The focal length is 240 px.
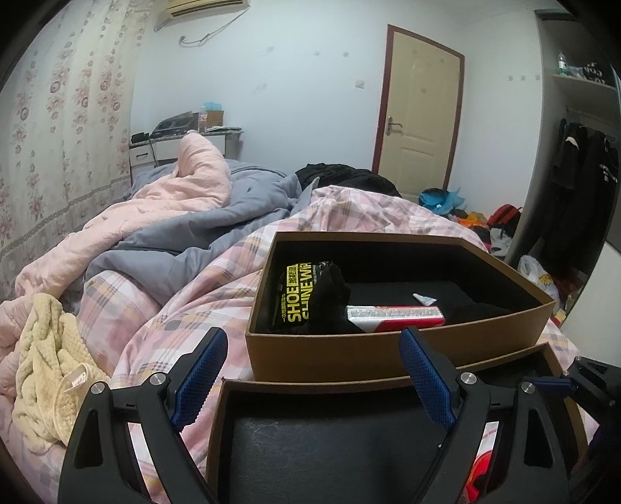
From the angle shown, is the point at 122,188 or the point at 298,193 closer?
the point at 298,193

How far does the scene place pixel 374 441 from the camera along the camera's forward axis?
111 millimetres

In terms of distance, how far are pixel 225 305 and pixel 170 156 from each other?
1.575m

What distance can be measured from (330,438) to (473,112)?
2.379 meters

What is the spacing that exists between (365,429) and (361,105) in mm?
2009

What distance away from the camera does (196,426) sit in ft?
0.336

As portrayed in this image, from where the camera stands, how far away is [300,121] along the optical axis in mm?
1652

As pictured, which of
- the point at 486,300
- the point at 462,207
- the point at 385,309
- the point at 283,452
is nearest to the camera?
the point at 283,452

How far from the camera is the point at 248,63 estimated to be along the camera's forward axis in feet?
4.472

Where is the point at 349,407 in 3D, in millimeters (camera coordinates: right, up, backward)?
(26, -103, -133)

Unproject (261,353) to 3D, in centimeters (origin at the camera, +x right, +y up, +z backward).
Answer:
(-2.8, -5.7, -12.5)

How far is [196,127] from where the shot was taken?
137.4 centimetres

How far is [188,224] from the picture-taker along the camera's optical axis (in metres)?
0.313

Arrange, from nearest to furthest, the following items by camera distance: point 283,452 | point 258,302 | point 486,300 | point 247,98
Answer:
point 283,452 → point 258,302 → point 486,300 → point 247,98

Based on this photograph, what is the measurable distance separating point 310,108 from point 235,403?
6.265 ft

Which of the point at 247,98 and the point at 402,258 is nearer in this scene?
the point at 402,258

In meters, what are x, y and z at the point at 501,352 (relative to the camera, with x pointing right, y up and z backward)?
(0.158, -0.081, -0.138)

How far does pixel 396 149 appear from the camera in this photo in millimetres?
1809

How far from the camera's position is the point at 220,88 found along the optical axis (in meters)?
1.431

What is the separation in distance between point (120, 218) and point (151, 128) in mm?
1819

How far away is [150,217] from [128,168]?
5.074 ft

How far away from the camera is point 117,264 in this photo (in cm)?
22.7

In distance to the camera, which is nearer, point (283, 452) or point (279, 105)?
point (283, 452)
